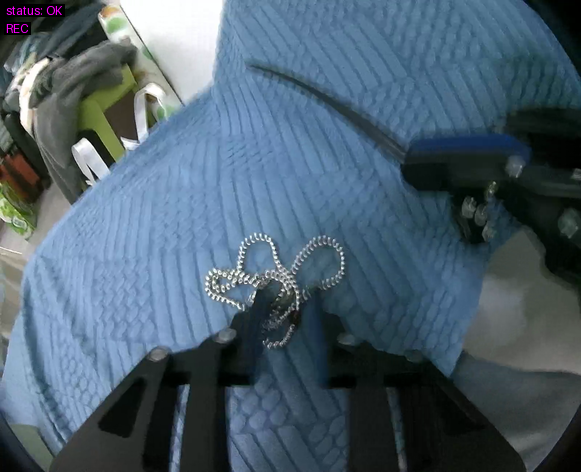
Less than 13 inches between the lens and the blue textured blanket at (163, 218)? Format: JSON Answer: {"result": true}
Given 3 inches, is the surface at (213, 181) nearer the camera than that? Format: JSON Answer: {"result": false}
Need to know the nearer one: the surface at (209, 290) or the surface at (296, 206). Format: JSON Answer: {"result": "surface at (209, 290)"}
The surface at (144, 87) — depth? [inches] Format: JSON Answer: {"result_in": 17.3}
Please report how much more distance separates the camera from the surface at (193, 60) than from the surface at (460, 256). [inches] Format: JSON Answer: {"result_in": 8.3}
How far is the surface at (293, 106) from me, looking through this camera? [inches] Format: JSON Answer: {"result_in": 6.8}
